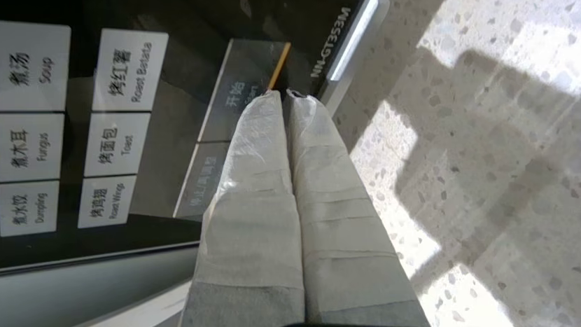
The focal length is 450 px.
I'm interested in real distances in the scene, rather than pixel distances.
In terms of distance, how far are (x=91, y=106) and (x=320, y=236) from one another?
0.057 m

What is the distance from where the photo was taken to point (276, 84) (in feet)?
0.382

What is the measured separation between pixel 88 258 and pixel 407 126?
4.19 inches

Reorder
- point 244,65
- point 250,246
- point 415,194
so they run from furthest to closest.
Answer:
point 415,194, point 244,65, point 250,246

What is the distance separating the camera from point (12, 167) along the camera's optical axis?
0.099 metres

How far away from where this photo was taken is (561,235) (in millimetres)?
108

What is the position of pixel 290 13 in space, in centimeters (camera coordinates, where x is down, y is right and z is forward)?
(-3.4, 0.0, 10.1)

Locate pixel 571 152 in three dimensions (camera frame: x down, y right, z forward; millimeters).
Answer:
(-3, 61, 105)

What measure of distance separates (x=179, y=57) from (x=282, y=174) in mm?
34

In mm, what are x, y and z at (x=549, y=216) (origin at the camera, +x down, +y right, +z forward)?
(12, 58, 110)

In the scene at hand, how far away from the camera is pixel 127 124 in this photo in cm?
10.4

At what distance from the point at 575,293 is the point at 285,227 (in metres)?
0.069

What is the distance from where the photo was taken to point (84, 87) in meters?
0.091

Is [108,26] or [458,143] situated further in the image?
[458,143]

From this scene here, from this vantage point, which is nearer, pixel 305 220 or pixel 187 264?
pixel 305 220

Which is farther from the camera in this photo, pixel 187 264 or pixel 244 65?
pixel 187 264

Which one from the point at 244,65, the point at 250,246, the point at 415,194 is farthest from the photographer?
the point at 415,194

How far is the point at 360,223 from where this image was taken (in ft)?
0.282

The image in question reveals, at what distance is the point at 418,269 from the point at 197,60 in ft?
0.300

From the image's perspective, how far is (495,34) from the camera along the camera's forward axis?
0.116 metres

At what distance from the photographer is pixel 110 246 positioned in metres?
0.137

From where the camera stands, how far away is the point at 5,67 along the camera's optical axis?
0.263 feet

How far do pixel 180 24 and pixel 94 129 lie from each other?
0.033 meters
